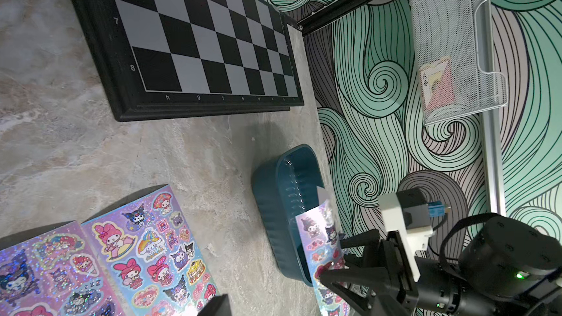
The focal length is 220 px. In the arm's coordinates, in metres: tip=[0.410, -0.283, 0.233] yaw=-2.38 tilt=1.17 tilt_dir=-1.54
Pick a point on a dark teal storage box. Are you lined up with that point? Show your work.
Dark teal storage box: pixel (287, 179)
Where the gripper would land, going straight down: (108, 273)
Offset right in the image: about 0.275 m
Offset up in the image: about 0.154 m
Image right, in the arm's axes = (cos(yaw), sin(yaw)) = (cos(-2.38), sin(-2.38)) = (-0.724, -0.690)
Image up, in the arm's axes = (-sin(yaw), cos(yaw)) = (0.690, -0.724)
Move = offset right * image right + offset up * image up = 0.275 * (-0.724, -0.690) + 0.154 * (0.690, -0.724) = (-0.093, -0.301) m
New position = tip + move = (0.410, -0.283) + (-0.093, -0.301) = (0.317, -0.584) m
Length of the move = sqrt((-0.093)^2 + (-0.301)^2) = 0.315 m
Lined up (within 0.02 m)? 0.315 >= 0.02, so no
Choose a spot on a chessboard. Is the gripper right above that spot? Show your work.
Chessboard: pixel (192, 52)
Where the gripper would land, going straight down: (108, 273)
Offset right in the image: about 0.020 m
Offset up in the image: about 0.242 m
Image right, in the arm's axes = (cos(yaw), sin(yaw)) = (cos(-2.38), sin(-2.38)) = (-0.724, -0.690)
Image up, in the arm's axes = (-sin(yaw), cos(yaw)) = (0.690, -0.724)
Move = offset right * image right + offset up * image up = 0.020 * (-0.724, -0.690) + 0.242 * (0.690, -0.724) = (0.152, -0.189) m
New position = tip + move = (0.410, -0.283) + (0.152, -0.189) = (0.562, -0.472) m
Length of the move = sqrt(0.152^2 + (-0.189)^2) = 0.243 m
Lined up (within 0.02 m)? 0.243 >= 0.02, so no
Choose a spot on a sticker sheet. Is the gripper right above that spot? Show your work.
Sticker sheet: pixel (142, 236)
Where the gripper would land, going straight down: (108, 273)
Offset right in the image: about 0.021 m
Offset up in the image: about 0.034 m
Image right, in the arm's axes = (cos(yaw), sin(yaw)) = (cos(-2.38), sin(-2.38)) = (-0.724, -0.690)
Image up, in the arm's axes = (-sin(yaw), cos(yaw)) = (0.690, -0.724)
Move = offset right * image right + offset up * image up = 0.021 * (-0.724, -0.690) + 0.034 * (0.690, -0.724) = (0.008, -0.039) m
New position = tip + move = (0.410, -0.283) + (0.008, -0.039) = (0.418, -0.322) m
Length of the move = sqrt(0.008^2 + (-0.039)^2) = 0.040 m
Lined up (within 0.02 m)? 0.040 >= 0.02, so no
